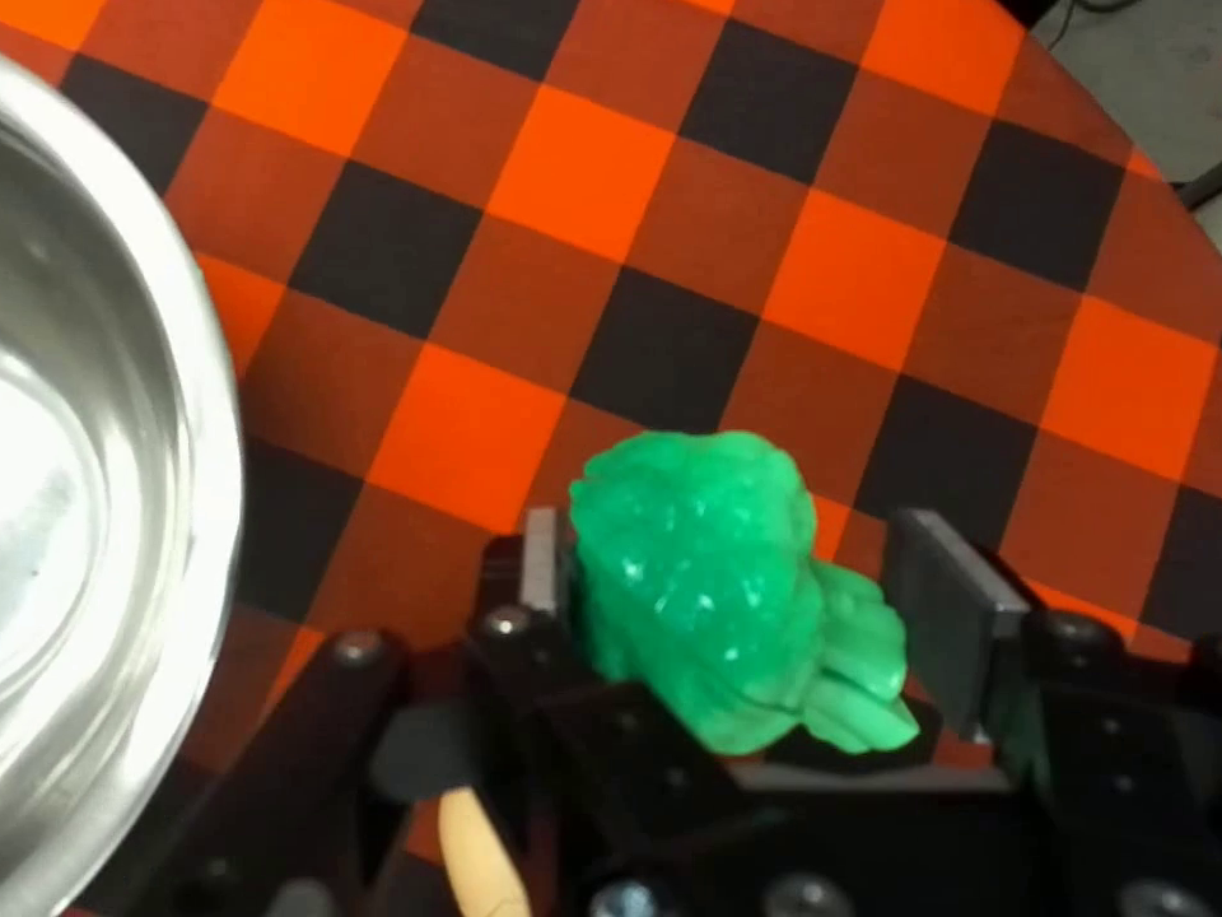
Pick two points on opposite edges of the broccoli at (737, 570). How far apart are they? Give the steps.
Real size: about 5.0 cm
Endpoints: (725, 431), (754, 752)
Size in the image = sqrt((754 - 725)^2 + (752 - 431)^2) = 322 px
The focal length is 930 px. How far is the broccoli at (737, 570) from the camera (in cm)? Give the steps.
Depth = focal length * real size / size in the image = 930 * 5.0 / 322 = 14.4 cm
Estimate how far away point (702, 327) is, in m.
0.26
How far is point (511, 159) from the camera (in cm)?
26.1
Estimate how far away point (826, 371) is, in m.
0.26
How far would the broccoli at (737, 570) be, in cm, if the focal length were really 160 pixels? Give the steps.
Depth = focal length * real size / size in the image = 160 * 5.0 / 322 = 2.5 cm
